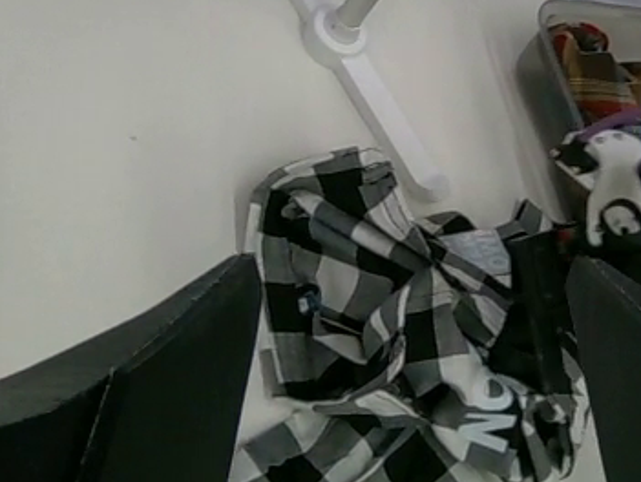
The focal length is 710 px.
- Tell me how far into the scene the point at (103, 320) sits, measured from the camera. In centimetres, please. Reply in plain English.
- The camera sees the point at (103, 320) at a depth of 52.1 centimetres.
- Find the distance between the point at (437, 53) and the camera. In centimetres, please. Reply in plain English.
- The depth of the point at (437, 53) is 74.7 centimetres.
- At what distance from the camera does the point at (601, 305) appear? In centimetres, please. Reply in plain English.
- The z-distance from the camera to the point at (601, 305) is 12.6 centimetres.
- Please estimate how far the point at (601, 305) lies from the point at (212, 212). In centimetres, please. Reply in plain English.
- distance from the point at (601, 305) to the point at (212, 212) is roughly 47.6 centimetres
- How far would I have to move to get from the point at (75, 415) to the point at (521, 256) in a straight line? In centimetres, please. Reply in plain English.
- Taking depth into account, the point at (75, 415) and the point at (521, 256) are 38.2 centimetres apart.
